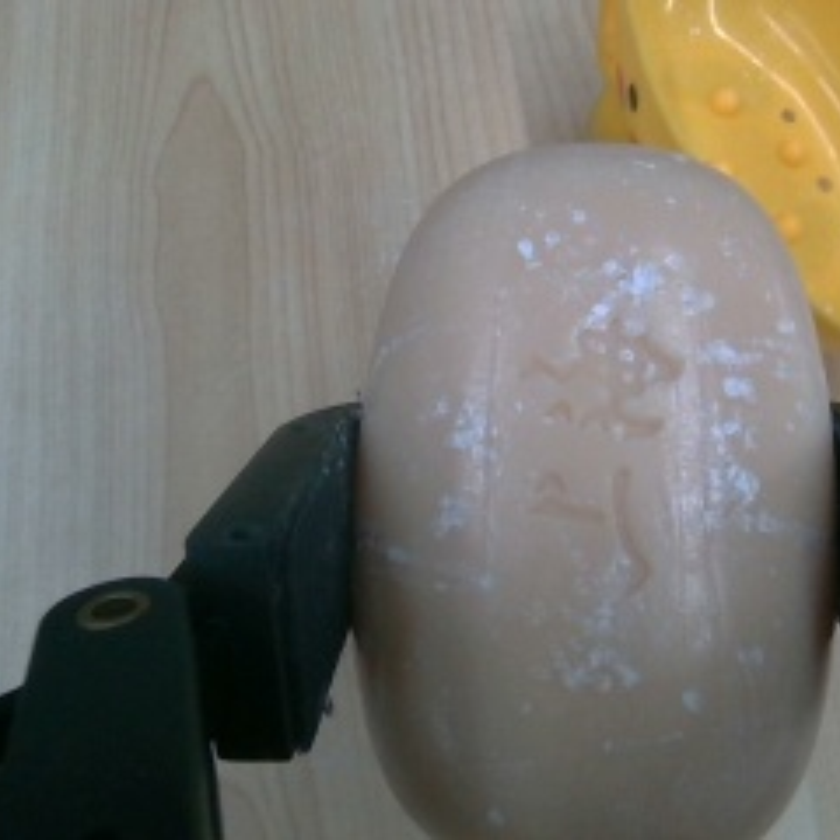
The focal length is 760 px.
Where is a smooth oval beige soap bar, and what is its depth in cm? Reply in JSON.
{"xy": [593, 572], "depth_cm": 6.9}
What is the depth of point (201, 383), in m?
0.182
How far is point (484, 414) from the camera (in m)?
0.073
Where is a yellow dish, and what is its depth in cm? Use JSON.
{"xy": [824, 96], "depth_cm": 19.3}
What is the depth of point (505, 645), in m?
0.069
